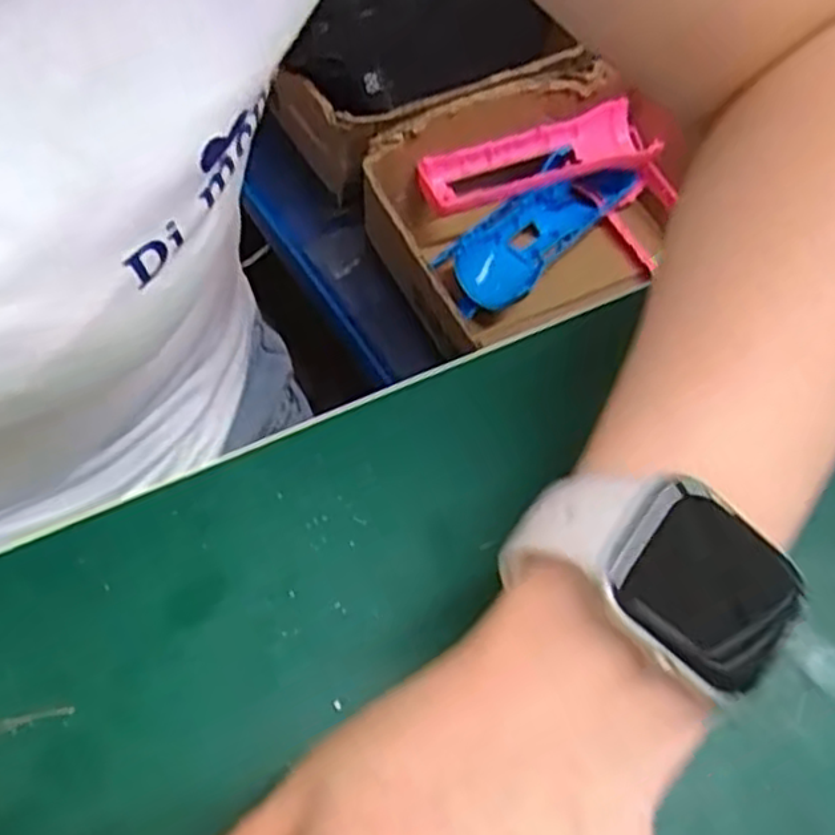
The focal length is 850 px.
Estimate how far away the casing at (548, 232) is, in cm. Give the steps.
Endpoints: (459, 309), (635, 171)
True size ≈ 15.1 cm
Size in pixels = √((635 − 459)² + (309 − 171)²) = 224 px
Depth = focal length × true size ÷ size in pixels = 850 × 15.1 ÷ 224 = 57.3 cm
